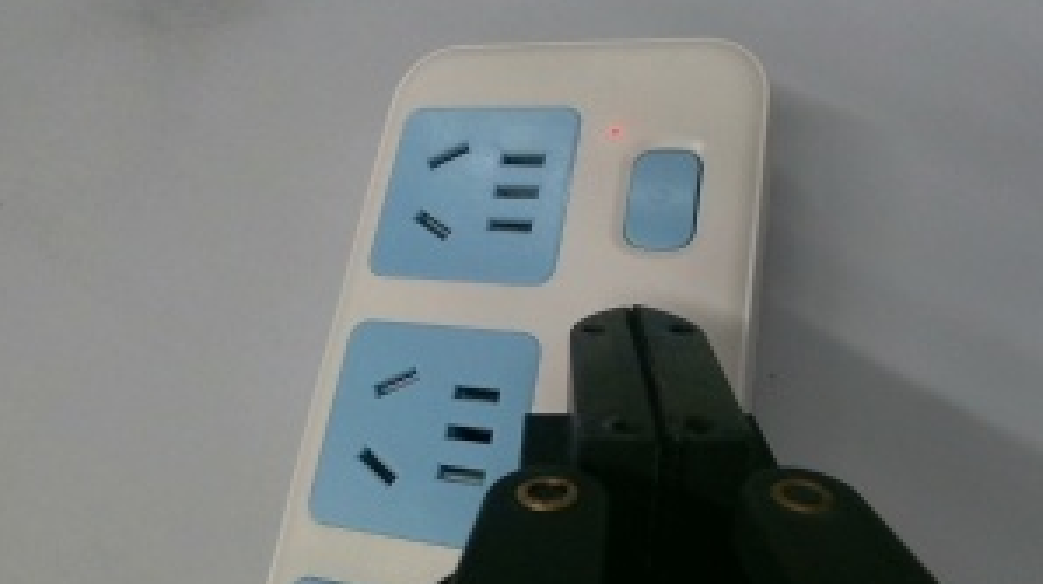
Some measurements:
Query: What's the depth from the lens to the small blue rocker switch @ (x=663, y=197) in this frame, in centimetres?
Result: 12.3 cm
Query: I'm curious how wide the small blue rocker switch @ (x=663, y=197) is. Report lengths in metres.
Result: 0.011 m
